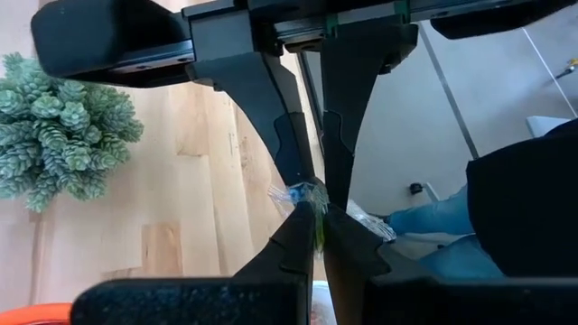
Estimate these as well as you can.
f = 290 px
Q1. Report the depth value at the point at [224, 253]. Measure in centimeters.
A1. Around 37.3 cm.

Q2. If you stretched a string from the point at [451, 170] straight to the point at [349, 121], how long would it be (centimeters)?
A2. ~193.7 cm

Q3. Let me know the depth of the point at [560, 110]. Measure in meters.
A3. I'd estimate 2.673 m.

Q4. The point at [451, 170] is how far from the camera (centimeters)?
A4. 178.4 cm.

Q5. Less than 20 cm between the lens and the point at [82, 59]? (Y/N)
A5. Y

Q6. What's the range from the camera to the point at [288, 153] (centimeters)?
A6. The point at [288, 153] sits about 11.0 cm away.

